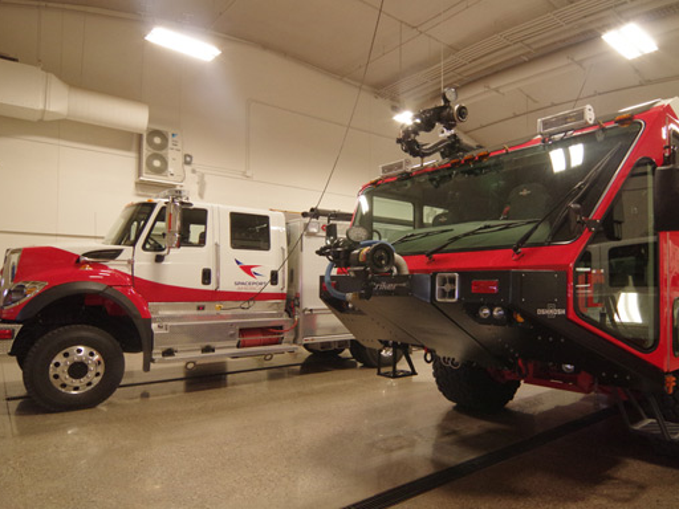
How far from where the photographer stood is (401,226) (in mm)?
3814

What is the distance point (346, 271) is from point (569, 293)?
5.24 ft

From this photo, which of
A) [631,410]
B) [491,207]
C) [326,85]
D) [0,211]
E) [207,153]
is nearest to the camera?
[491,207]

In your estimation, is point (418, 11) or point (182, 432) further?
point (418, 11)

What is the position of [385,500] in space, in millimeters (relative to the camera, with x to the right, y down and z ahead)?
(265, 1407, 2643)

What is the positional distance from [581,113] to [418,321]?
159 centimetres

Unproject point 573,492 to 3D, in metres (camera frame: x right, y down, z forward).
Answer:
(1.42, 1.44, 2.72)

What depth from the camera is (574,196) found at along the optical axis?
2401 millimetres

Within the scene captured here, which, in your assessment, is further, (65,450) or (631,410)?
(631,410)

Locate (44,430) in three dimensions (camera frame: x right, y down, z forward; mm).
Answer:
(-2580, 1544, 4261)

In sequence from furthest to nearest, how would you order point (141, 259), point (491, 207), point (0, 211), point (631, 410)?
point (0, 211), point (141, 259), point (631, 410), point (491, 207)

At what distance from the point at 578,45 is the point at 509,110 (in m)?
3.64

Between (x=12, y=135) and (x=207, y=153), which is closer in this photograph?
(x=12, y=135)

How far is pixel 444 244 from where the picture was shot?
287 cm

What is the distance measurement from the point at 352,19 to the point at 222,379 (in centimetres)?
748

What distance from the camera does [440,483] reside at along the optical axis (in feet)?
9.42

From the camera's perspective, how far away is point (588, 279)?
7.59 ft

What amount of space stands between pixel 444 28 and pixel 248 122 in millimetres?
4832

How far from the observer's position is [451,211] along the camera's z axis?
11.3ft

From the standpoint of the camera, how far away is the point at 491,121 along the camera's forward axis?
13.9 metres

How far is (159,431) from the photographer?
4.18m

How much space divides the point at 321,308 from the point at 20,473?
386 cm

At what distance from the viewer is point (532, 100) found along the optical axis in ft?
40.9
